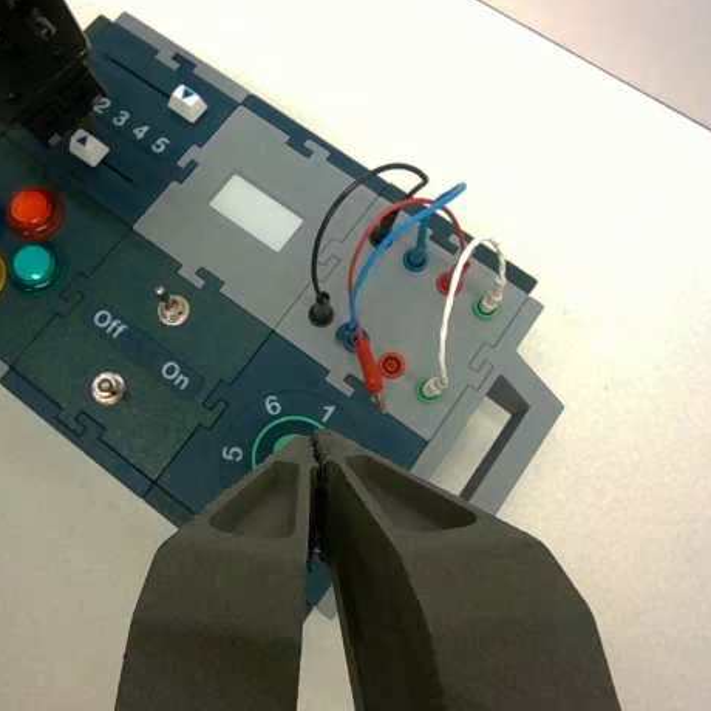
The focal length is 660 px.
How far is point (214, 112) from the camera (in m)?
0.383
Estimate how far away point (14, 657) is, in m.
0.388
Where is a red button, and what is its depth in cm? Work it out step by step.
Pixel: (33, 207)
Edges: (8, 214), (62, 214)
Size in pixels = 62 - 8 = 54 px
True size ~ 2.8 cm
Distance = focal length * true size / size in pixels = 660 * 2.8 / 54 = 34.2 cm
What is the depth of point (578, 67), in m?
0.490
